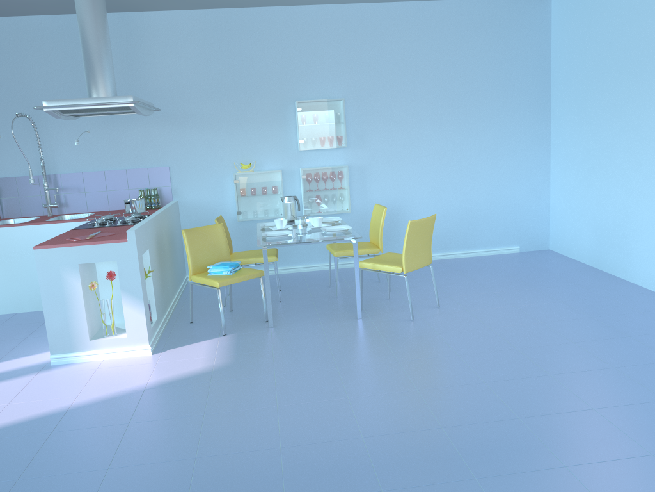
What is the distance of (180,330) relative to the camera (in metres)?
4.06

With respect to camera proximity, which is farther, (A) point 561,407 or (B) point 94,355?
(B) point 94,355

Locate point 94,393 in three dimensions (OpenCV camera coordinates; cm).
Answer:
(-126, 80, 308)

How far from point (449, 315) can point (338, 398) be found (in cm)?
146

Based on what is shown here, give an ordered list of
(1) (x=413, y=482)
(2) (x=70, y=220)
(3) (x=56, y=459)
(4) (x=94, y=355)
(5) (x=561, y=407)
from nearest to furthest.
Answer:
(1) (x=413, y=482)
(3) (x=56, y=459)
(5) (x=561, y=407)
(4) (x=94, y=355)
(2) (x=70, y=220)

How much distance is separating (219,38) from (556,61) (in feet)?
10.6

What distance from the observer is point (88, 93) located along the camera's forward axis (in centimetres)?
413

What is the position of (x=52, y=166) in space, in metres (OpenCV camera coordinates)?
(-2.52, -0.73, 5.20)

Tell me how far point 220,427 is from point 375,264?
1.81 m

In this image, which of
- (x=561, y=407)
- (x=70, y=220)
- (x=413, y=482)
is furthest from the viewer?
(x=70, y=220)

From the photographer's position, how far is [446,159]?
5.64 meters

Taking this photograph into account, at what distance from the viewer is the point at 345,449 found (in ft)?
7.72

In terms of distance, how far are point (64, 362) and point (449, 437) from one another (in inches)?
96.0

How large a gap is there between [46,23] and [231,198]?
7.23ft

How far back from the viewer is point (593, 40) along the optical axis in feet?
15.8

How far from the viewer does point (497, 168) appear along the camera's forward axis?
5.72 meters

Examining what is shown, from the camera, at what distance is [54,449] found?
251 centimetres

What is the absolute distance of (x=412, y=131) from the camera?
555cm

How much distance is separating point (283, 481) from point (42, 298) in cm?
213

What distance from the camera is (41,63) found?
504 cm

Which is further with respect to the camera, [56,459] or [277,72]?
[277,72]

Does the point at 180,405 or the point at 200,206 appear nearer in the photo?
the point at 180,405

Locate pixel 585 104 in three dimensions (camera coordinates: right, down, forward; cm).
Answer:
(228, -125, 502)
